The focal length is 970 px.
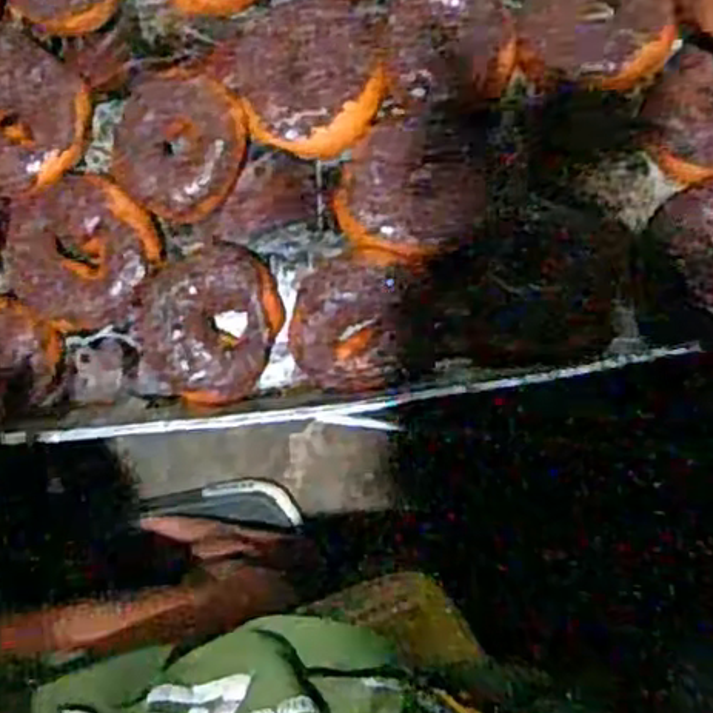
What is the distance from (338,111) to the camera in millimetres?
660

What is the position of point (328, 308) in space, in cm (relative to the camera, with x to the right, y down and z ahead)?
(-1.9, -3.1, 65.1)

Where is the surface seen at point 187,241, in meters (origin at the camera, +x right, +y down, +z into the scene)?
(-0.116, -0.078, 0.660)

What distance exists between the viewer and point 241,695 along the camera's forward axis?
514 millimetres

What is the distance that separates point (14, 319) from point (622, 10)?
449 mm

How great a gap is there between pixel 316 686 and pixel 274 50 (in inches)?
16.14

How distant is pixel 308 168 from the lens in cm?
67.0

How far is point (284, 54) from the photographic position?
660 millimetres

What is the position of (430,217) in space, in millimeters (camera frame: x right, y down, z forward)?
(49, -92, 670)

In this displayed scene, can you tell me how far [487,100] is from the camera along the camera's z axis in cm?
67.3

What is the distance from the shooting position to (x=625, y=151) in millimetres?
674

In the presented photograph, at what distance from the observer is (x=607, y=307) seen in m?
0.677

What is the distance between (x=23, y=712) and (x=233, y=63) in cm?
43.0

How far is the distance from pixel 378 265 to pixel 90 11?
0.267 metres

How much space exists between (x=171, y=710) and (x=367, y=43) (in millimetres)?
440

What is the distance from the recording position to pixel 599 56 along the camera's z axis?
2.163 feet

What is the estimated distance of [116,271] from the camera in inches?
25.71

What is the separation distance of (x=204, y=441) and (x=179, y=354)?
0.237 m
